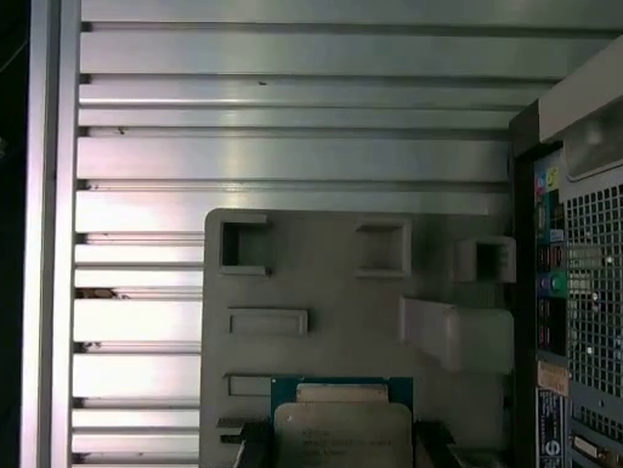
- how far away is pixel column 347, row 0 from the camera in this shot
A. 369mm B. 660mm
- A
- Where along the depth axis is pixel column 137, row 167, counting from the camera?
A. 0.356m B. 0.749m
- A
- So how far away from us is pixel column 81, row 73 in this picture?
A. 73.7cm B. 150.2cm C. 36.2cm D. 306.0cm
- C
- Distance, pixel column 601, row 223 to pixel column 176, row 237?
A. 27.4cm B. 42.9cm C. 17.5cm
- A
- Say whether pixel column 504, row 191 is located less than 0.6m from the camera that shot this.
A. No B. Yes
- B
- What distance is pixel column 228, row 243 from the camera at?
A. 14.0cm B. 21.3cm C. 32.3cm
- C
